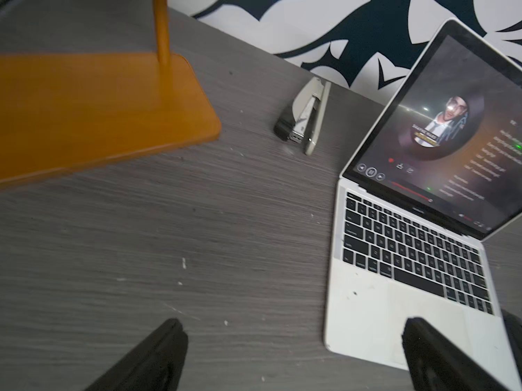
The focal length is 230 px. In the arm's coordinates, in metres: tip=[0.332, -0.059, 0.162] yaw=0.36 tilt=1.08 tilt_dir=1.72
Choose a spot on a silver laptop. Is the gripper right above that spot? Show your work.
Silver laptop: at (475, 141)
Spot straight below the gripper: (231, 346)
Error right in the image ≈ 0.269 m
Error up in the image ≈ 0.218 m
Image right, in the arm's axes = (cos(yaw), sin(yaw)) = (cos(0.36), sin(0.36)) = (0.936, 0.352)
Image up, in the arm's axes = (-sin(yaw), cos(yaw)) = (-0.352, 0.936)
Move = error right × image right + error up × image up = 0.269 × (0.936, 0.352) + 0.218 × (-0.352, 0.936) = (0.175, 0.299) m
Target = tip + move = (0.332, -0.059) + (0.175, 0.299) = (0.507, 0.240) m
Length of the move = √(0.175² + 0.299²) = 0.346 m
Lined up (within 0.02 m)? 0.346 ≥ 0.02, so no
